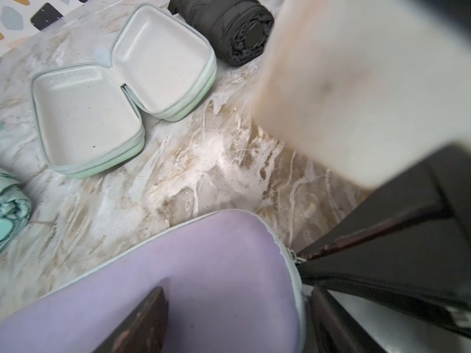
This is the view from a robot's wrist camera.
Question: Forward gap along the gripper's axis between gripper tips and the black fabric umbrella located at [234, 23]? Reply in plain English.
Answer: Around 6.4 inches to go.

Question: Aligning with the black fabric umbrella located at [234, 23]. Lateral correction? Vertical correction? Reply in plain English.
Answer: Approximately 0.2 inches to the left and 5.1 inches up.

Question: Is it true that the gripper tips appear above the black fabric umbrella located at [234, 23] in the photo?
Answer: No.

